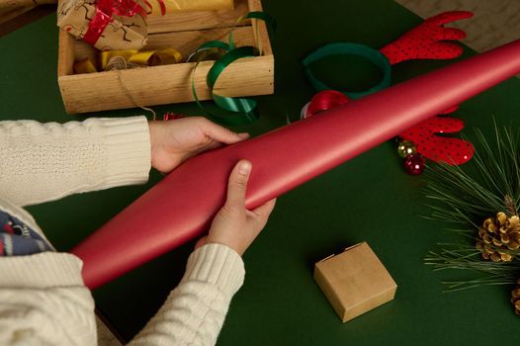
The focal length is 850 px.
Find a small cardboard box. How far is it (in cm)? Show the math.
Location: (354, 281)
Opposite edges: (314, 268), (394, 294)
Size in the image = √((394 − 314)² + (294 − 268)²) = 84 px
Physical size ≈ 10.5 cm
Distance from the camera = focal length × physical size ÷ size in the image = 850 × 10.5 ÷ 84 = 106.2 cm
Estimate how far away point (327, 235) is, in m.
1.14
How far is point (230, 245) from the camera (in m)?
1.04
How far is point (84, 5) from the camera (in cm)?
126.2
